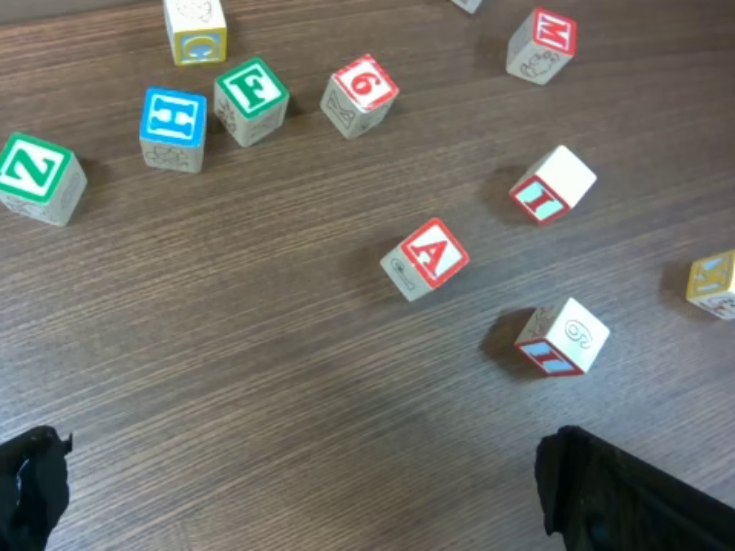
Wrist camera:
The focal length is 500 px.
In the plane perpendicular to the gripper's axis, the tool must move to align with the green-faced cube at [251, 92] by 0.031 m to the left and 0.044 m up.
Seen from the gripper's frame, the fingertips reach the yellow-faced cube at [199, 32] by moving 0.061 m to the left, 0.073 m up and 0.227 m forward.
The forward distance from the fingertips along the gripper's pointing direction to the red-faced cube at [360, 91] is 0.219 m.
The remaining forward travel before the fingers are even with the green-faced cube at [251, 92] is 0.203 m.
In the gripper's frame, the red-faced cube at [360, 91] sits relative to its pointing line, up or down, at 0.044 m up.
